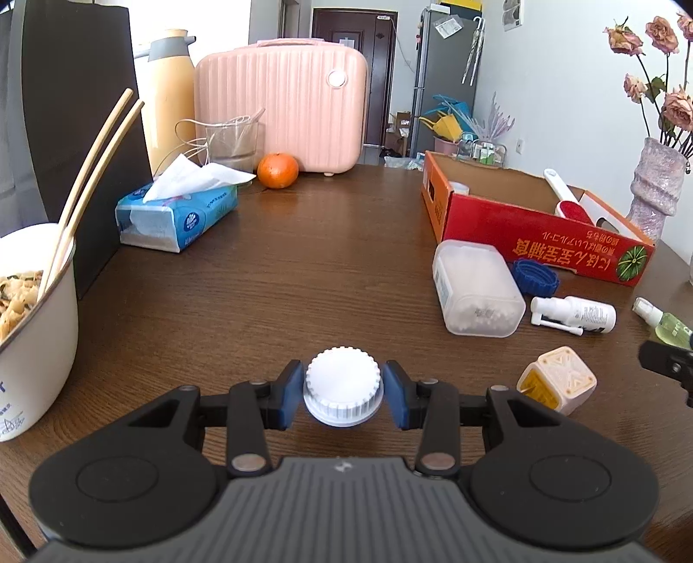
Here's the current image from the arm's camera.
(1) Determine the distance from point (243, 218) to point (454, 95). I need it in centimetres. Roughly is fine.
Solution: about 298 centimetres
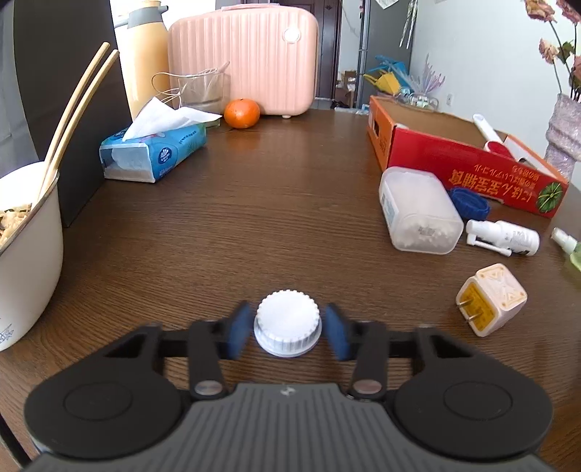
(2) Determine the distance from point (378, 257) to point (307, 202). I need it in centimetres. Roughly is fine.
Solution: about 10 centimetres
